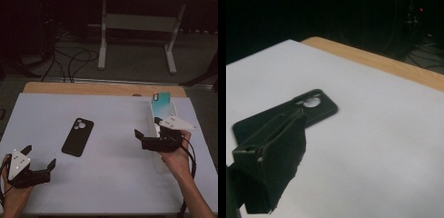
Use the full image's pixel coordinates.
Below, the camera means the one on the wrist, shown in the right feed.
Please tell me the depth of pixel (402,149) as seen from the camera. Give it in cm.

27.8 centimetres

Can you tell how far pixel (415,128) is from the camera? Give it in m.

0.303 metres

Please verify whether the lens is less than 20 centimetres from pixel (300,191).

No

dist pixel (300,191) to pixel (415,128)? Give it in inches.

7.6 inches

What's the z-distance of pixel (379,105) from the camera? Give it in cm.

35.7 centimetres

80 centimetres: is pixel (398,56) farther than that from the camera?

Yes

